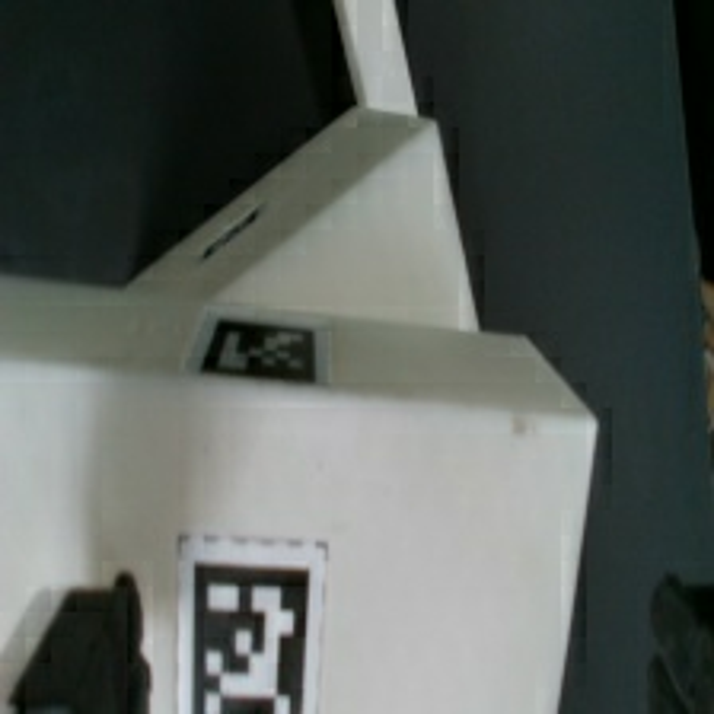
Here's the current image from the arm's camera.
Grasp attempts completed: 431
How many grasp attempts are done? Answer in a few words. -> 431 grasp attempts.
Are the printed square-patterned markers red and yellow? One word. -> No.
How far into the scene is pixel (x=451, y=406), counting from the camera, in cm? -> about 9.0 centimetres
Does pixel (x=84, y=266) fall at a range of less than 50 centimetres from the camera? -> yep
For this image, determine the depth of the spot at (x=384, y=384). Report lengths in cm. -> about 9.2 centimetres
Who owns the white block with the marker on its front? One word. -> Unknown.
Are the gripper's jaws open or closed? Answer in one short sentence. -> The gripper's jaws are open.
camera to pixel (x=113, y=253) distance pls
Report lengths in cm. -> about 23.5 centimetres
